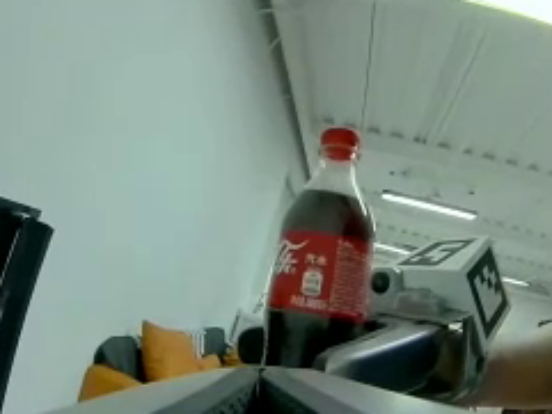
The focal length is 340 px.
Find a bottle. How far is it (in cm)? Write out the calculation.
Position in the image: (321, 264)
Opposite edges: (281, 244), (369, 253)
Size in the image = √((369 − 281)² + (253 − 244)²) = 88 px
Real size ≈ 5.3 cm
Depth = focal length × real size / size in the image = 340 × 5.3 / 88 = 20.5 cm
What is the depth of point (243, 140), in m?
2.321
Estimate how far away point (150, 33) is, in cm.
120.0
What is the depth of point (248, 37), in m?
2.009
